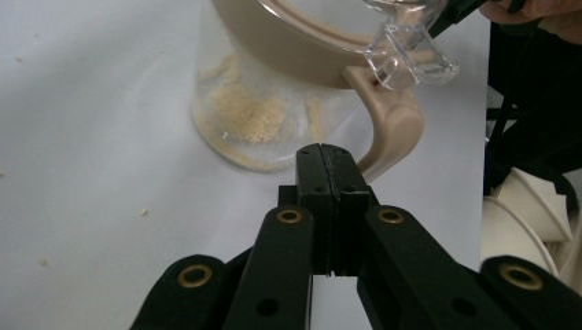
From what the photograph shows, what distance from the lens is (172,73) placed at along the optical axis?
0.17 metres

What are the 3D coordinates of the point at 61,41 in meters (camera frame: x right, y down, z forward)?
(-0.119, -0.064, 0.153)

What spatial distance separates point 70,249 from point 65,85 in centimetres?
8.0

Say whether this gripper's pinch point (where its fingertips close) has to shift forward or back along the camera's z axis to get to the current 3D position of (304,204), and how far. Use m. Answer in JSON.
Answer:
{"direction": "back", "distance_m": 0.030}

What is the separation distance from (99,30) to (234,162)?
10.5cm

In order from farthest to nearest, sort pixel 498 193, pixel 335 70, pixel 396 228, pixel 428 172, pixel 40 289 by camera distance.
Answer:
pixel 498 193 → pixel 428 172 → pixel 40 289 → pixel 335 70 → pixel 396 228

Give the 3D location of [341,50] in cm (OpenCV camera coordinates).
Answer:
(1.5, -3.5, 9.0)

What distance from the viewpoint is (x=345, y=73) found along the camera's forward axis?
85 mm

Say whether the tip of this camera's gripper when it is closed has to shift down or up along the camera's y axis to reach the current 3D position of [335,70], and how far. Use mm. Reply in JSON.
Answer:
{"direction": "up", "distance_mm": 31}

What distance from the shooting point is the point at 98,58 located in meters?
0.16

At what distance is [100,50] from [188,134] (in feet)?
0.22

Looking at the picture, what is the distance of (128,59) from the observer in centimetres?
16.2

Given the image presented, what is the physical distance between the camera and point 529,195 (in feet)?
0.90

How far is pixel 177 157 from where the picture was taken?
15.1cm

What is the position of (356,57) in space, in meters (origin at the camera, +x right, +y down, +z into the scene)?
(0.018, -0.029, 0.080)

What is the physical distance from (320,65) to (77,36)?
143 millimetres

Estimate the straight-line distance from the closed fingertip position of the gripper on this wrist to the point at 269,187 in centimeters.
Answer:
5.6

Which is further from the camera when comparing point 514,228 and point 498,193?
point 498,193

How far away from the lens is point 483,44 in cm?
31.6

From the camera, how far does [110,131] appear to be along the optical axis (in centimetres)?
14.4

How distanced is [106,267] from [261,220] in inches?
2.75

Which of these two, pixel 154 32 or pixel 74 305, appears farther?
pixel 154 32

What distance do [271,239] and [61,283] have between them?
0.336 feet

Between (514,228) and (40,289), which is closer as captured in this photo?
(40,289)

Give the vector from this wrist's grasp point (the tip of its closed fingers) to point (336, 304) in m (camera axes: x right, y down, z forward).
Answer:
(0.013, 0.068, 0.039)

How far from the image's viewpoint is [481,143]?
246mm

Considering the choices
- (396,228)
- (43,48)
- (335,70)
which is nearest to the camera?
(396,228)
